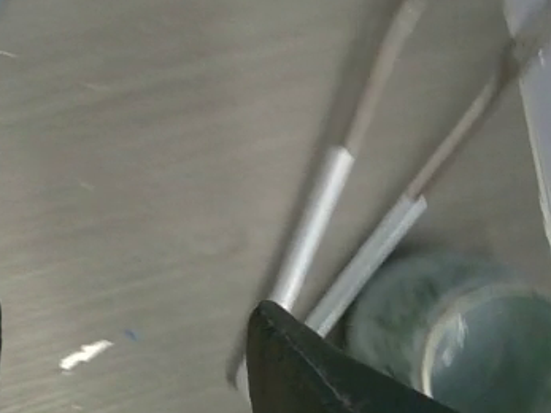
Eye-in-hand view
What distance is there between the surface at (513, 393) and the surface at (131, 247)? 0.21 meters
Which has more distance from the camera: the surface at (312, 369) or the surface at (513, 393)? The surface at (513, 393)
How far into the scene is the surface at (107, 402), counting from the camera? 0.37 meters
Is the gap between the camera and the surface at (342, 240) smaller than 0.6 meters? Yes or no? Yes
